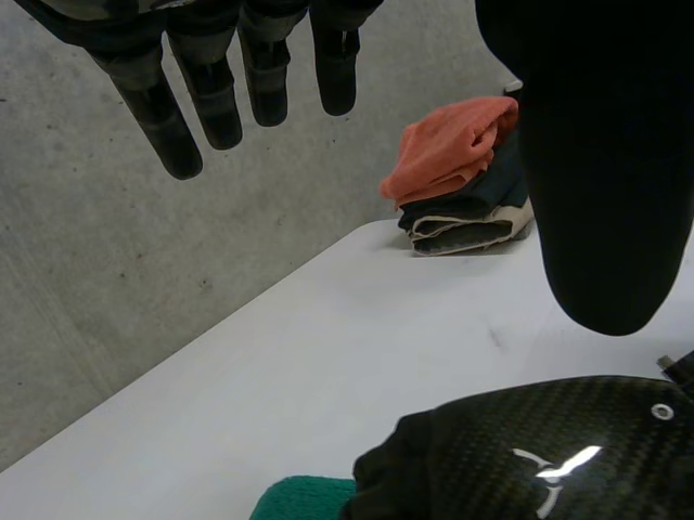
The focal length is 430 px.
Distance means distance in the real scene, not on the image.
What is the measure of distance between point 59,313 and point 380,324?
44.9cm

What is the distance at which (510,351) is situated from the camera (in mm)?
409

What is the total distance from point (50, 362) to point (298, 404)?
386 millimetres

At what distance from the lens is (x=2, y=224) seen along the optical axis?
0.55 m

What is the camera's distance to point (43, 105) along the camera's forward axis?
58.0cm

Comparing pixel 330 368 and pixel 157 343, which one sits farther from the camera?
pixel 157 343

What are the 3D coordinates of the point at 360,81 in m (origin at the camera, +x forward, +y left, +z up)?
(1.047, -0.031, 0.449)

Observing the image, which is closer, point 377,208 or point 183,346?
point 183,346

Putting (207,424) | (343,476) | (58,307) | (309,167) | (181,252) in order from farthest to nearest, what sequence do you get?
(309,167), (181,252), (58,307), (207,424), (343,476)

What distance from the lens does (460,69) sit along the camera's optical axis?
4.612 feet

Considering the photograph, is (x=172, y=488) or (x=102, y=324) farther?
(x=102, y=324)

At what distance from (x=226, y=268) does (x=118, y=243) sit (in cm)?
18.8

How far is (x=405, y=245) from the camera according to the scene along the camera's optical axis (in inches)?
30.97

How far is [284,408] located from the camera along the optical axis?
1.466 ft

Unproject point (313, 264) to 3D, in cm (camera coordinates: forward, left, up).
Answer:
(88.7, 7.1, -0.2)

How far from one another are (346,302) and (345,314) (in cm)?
3.7

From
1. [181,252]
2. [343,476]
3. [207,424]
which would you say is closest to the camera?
[343,476]

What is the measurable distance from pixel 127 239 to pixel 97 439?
11.37 inches

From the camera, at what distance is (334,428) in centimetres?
39.2

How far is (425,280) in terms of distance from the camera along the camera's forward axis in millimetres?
617

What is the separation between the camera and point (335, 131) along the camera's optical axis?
98.7 centimetres

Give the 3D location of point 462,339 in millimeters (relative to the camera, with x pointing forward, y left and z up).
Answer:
(454, -122, -81)

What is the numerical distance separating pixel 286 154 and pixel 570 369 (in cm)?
69.1
